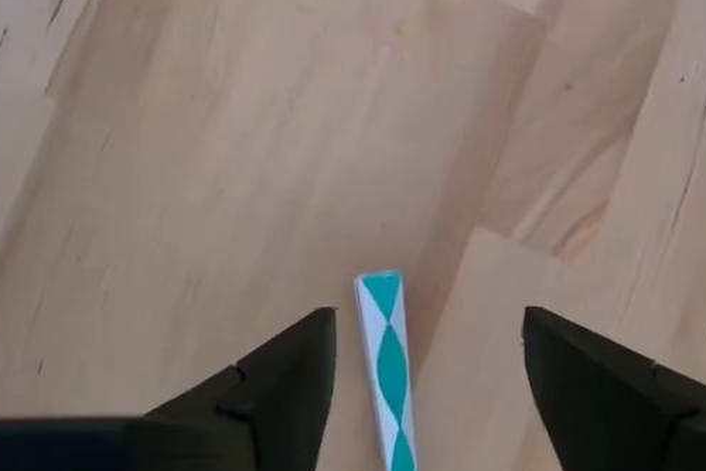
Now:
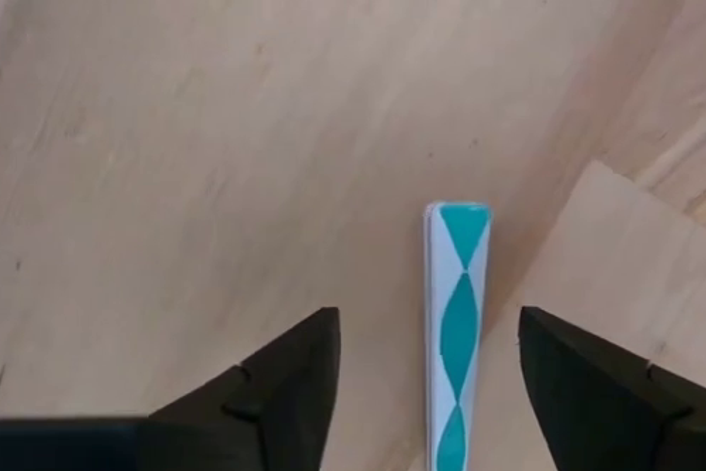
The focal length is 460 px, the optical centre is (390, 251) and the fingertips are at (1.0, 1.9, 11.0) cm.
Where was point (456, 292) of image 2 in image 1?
[384, 339]
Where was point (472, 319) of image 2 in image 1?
[401, 360]
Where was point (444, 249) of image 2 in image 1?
[370, 308]
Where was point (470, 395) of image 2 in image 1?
[409, 420]
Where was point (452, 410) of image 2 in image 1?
[397, 433]
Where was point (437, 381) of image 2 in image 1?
[382, 411]
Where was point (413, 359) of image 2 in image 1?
[360, 398]
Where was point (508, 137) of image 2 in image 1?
[408, 218]
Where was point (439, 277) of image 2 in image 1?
[369, 329]
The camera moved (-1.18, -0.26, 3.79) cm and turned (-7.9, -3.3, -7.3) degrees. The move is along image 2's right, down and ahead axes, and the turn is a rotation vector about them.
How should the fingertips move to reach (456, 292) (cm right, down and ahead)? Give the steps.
Same point in image 1: (384, 339)
Lens distortion: small
Corrected for the turn = (384, 339) rotated by (7.9, 3.3, 7.3) degrees = (403, 275)
Shift in x = 403 - 456 = -53 px
Pixels from centre = 403 - 390 = 13 px
Depth = (focal length * move right - pixels from centre * move ahead) / shift = (460 * (-1.18) - 13 * 3.79) / (-53) = (-542.8 - 49.27) / (-53) = -592.07 / (-53) = 11.2 cm
Right of the camera = (x - centre x) * depth / focal length = (456 - 390) * 11.2 / 460 = 1.6 cm
Down from the camera = (y - centre y) * depth / focal length = (292 - 251) * 11.2 / 460 = 1.0 cm
From the fingertips = (right, down, depth) - fingertips = (1.6, 1.0, 11.2) - (1.0, 1.9, 11.0) = (0.6, -0.9, 0.2) cm
Between the fingers? maybe
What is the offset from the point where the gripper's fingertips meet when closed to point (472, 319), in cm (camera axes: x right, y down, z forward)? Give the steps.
Same point in image 1: (401, 360)
Lens distortion: small
Corrected for the turn = (401, 360) rotated by (7.9, 3.3, 7.3) degrees = (417, 297)
Shift in x = 417 - 472 = -55 px
Pixels from centre = 417 - 390 = 27 px
Depth = (focal length * move right - pixels from centre * move ahead) / shift = (460 * (-1.18) - 27 * 3.79) / (-55) = (-542.8 - 102.33) / (-55) = -645.13 / (-55) = 11.7 cm
Right of the camera = (x - centre x) * depth / focal length = (472 - 390) * 11.7 / 460 = 2.1 cm
Down from the camera = (y - centre y) * depth / focal length = (319 - 251) * 11.7 / 460 = 1.7 cm
From the fingertips = (right, down, depth) - fingertips = (2.1, 1.7, 11.7) - (1.0, 1.9, 11.0) = (1.1, -0.2, 0.7) cm
Between the fingers? maybe
